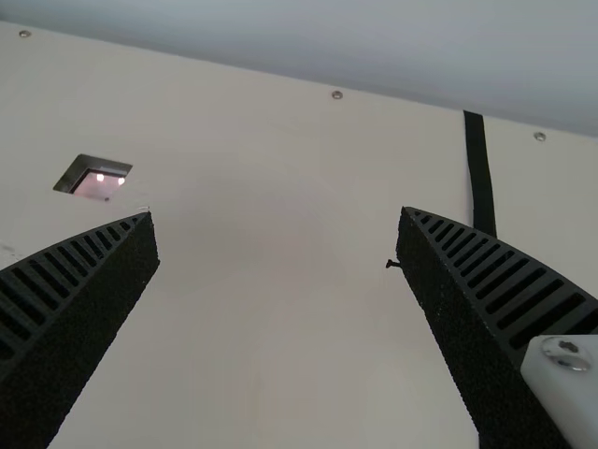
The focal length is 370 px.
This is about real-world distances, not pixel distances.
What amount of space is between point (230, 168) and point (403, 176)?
0.190 metres

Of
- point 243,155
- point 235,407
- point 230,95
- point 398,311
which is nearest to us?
point 235,407

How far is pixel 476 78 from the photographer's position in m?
0.474

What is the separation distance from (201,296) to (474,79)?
432mm

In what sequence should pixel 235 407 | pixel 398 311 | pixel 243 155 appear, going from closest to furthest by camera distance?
pixel 235 407
pixel 398 311
pixel 243 155

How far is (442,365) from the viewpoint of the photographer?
29.5 cm

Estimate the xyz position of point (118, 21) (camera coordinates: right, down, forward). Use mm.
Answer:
(-269, -299, 538)

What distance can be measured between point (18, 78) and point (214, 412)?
46.8cm

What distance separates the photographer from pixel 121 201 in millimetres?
361

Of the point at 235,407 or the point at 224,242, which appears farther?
the point at 224,242

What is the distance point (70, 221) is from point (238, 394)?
22.7 centimetres

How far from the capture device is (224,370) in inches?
11.02

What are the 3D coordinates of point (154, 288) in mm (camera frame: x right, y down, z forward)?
(-124, 55, 313)

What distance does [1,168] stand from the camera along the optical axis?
0.371m

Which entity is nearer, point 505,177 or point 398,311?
point 398,311

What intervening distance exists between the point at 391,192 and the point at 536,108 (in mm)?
262

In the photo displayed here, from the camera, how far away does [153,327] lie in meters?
0.294

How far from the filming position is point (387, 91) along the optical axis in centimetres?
51.4

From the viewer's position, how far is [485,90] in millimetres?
481

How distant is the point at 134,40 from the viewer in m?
0.548

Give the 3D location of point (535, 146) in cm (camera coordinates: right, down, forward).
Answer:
(29.2, -9.6, 44.9)

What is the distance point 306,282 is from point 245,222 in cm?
8.5

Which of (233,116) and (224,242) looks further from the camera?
(233,116)
